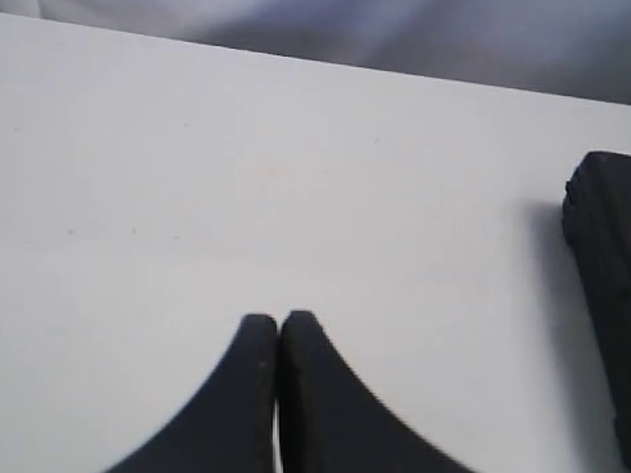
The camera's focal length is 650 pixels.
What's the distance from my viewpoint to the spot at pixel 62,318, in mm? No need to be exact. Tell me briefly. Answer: Somewhere near 378 millimetres.
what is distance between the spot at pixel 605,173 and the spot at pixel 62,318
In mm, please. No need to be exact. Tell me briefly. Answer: Best guess: 369 millimetres.
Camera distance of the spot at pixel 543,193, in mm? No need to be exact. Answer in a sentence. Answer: It's 535 millimetres away.
